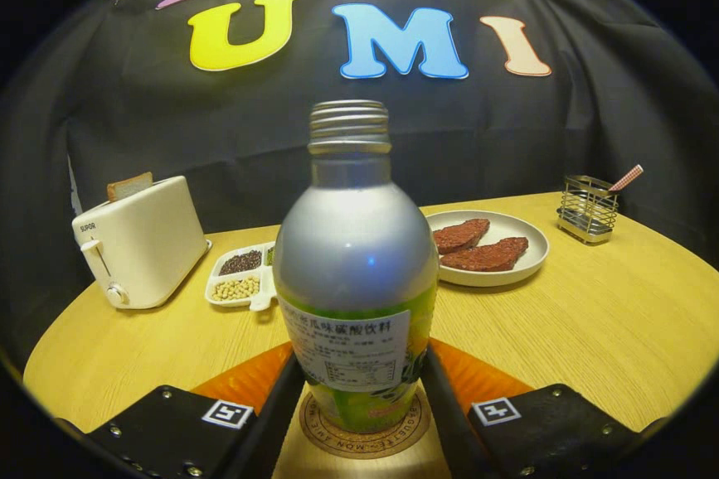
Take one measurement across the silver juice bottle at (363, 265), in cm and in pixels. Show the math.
Actual size ≈ 5.5 cm
Opposite edges: (274, 257), (437, 273)
Size in pixels = √((437 - 274)² + (273 - 257)²) = 164 px
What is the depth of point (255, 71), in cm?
47.7
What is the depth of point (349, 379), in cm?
9.5
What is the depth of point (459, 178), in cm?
67.1
